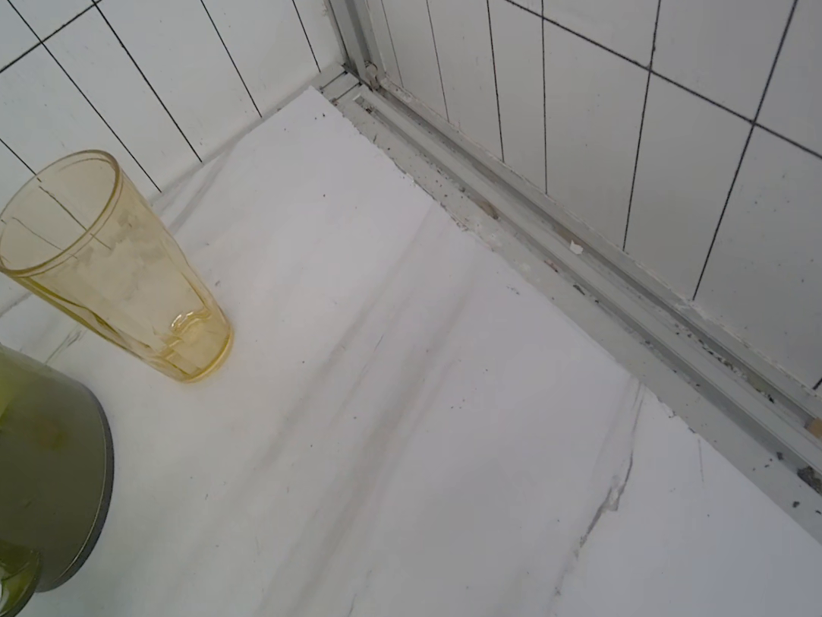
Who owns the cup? Can't tell from the photo.
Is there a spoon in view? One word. No
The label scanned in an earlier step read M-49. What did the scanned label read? The scanned label read M-49.
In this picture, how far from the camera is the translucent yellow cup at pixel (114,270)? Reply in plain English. In this image, the depth of the translucent yellow cup at pixel (114,270) is roughly 27.9cm.
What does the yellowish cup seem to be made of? It seems to be made of clear tinted plastic or glass.
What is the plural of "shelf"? The plural of "shelf" is "shelves".
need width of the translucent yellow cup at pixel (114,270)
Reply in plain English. The translucent yellow cup at pixel (114,270) has a width of 7.3cm.
